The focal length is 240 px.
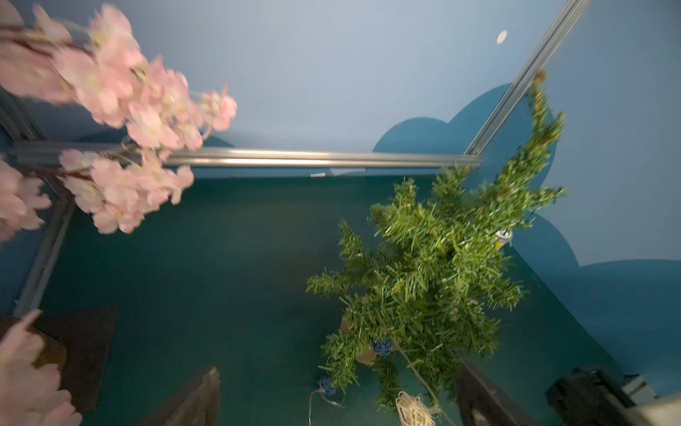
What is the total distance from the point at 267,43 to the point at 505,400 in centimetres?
58.8

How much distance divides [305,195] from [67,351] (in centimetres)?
49.3

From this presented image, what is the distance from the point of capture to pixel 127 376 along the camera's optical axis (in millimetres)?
344

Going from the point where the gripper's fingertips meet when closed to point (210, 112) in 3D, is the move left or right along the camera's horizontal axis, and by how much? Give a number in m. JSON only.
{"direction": "left", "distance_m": 0.129}

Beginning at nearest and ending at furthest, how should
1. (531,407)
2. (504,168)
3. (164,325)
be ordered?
(504,168), (164,325), (531,407)

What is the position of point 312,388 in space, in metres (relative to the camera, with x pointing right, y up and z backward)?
(-0.039, -0.246, -0.393)

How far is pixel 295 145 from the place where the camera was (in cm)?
66.7

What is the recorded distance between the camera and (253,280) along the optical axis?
18.56 inches

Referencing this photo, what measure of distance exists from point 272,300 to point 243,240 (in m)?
0.142

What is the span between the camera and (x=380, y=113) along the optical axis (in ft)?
2.213

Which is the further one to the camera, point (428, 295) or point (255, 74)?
point (255, 74)

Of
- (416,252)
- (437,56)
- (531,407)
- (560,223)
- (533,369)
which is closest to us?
(416,252)

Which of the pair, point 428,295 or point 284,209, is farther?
point 284,209

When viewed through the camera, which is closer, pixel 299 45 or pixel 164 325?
pixel 164 325

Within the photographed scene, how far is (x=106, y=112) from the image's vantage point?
180mm

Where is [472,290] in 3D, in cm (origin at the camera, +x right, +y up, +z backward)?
(14.7, -6.1, -25.6)

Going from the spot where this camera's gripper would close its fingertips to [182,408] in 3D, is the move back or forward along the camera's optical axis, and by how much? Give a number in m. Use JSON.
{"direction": "back", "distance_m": 0.025}

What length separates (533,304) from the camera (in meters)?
0.622

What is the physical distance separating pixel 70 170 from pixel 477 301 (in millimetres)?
438

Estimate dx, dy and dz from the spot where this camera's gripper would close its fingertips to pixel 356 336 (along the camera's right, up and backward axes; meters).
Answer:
(0.023, -0.061, -0.170)

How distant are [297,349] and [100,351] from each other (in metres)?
0.289

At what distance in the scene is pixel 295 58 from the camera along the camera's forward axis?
0.505 m

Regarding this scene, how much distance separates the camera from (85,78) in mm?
164

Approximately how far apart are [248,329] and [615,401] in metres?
0.430

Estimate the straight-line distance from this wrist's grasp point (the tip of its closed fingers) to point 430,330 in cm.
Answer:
17.7

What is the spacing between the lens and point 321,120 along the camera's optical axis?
0.633 m

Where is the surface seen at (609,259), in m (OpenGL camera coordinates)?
(0.679, -0.068, -0.591)
